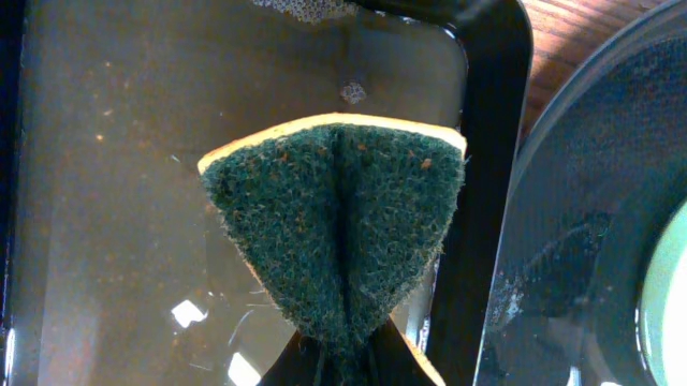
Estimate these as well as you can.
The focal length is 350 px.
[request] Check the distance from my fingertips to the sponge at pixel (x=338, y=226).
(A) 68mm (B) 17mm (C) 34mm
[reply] (C) 34mm
